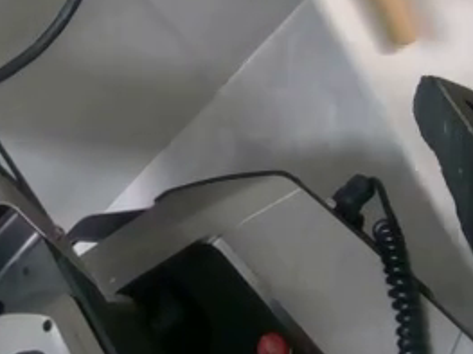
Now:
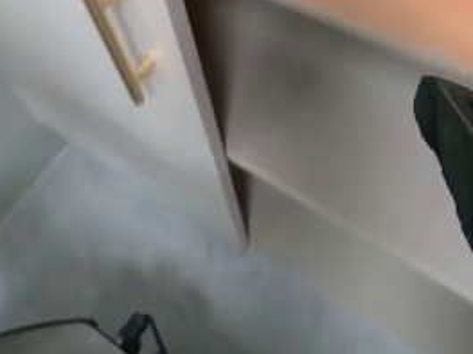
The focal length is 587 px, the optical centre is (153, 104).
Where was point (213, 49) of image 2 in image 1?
out of view
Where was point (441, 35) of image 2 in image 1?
out of view
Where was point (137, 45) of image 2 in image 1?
out of view
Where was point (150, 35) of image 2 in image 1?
out of view
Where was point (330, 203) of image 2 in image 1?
out of view
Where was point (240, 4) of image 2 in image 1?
out of view
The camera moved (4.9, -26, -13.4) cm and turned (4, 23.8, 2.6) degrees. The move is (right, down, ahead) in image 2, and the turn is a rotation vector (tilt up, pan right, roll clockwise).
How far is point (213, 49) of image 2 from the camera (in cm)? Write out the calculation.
Match in image 1: out of view, so can't triangulate
Depth: about 66.5 cm
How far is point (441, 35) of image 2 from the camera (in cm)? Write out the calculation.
Match in image 1: out of view, so can't triangulate
Depth: about 23.0 cm
